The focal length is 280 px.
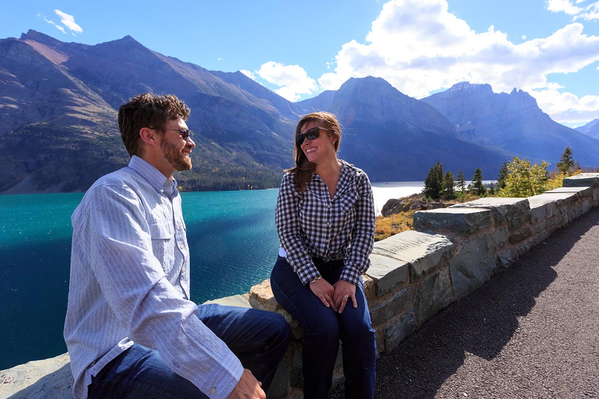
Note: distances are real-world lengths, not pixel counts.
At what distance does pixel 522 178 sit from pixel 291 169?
10485 millimetres

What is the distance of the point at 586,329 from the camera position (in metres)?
2.24

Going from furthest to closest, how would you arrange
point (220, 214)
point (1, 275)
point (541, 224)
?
point (220, 214) > point (1, 275) > point (541, 224)

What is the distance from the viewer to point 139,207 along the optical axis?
1233 mm

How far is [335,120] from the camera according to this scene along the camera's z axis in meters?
2.19

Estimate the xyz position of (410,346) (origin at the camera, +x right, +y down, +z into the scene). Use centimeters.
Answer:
(87, 115, 222)

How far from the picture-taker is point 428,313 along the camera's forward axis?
253 cm

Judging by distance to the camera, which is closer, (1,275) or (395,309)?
(395,309)

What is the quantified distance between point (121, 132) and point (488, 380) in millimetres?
2731

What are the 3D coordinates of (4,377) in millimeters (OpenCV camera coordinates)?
(-1679, 1012, 1613)

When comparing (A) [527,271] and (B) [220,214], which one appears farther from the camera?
(B) [220,214]

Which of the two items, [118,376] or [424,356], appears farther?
[424,356]

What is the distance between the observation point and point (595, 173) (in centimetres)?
800

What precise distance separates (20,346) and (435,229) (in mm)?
16590

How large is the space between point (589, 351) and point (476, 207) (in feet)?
5.64

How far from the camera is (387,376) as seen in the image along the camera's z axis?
1.95m

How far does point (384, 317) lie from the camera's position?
2.16m

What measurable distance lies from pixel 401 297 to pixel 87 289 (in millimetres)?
2071

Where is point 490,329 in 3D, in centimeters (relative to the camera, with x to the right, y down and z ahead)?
(158, 108, 234)

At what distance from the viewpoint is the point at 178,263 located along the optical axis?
1.50m

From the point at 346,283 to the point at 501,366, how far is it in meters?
1.27

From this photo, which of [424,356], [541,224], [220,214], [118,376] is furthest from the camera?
[220,214]

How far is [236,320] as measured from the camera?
1552mm
